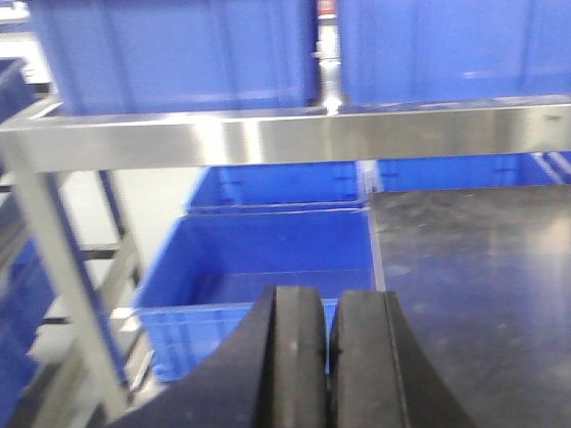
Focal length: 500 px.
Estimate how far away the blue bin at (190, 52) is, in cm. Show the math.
True span ≈ 32.4 cm
Opposite edges: (45, 52), (314, 52)
Span in pixels = 314 − 45 = 269 px
Distance = focal length × true span / span in pixels = 500 × 32.4 / 269 = 60.2 cm
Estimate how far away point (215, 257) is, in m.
1.18
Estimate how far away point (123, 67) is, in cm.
62.4
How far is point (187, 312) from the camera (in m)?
0.85
